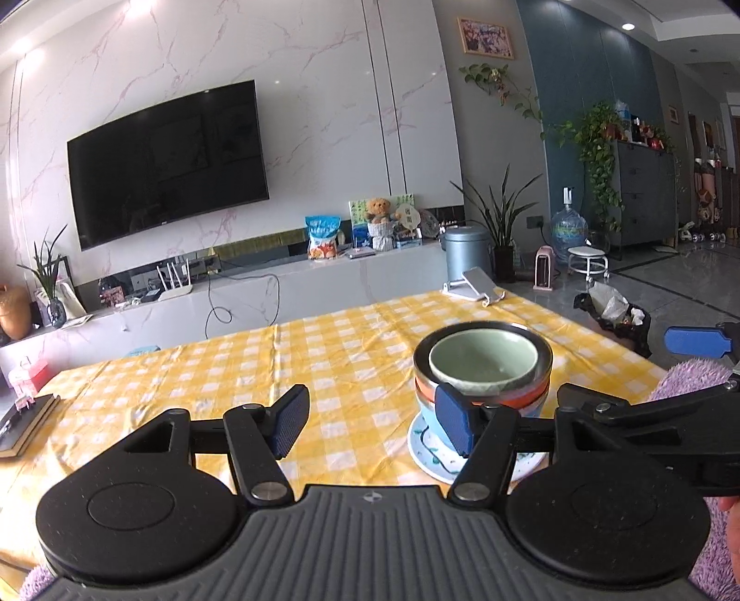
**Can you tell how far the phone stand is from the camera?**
In this image, the depth of the phone stand is roughly 72 cm.

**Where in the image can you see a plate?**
(x=430, y=456)

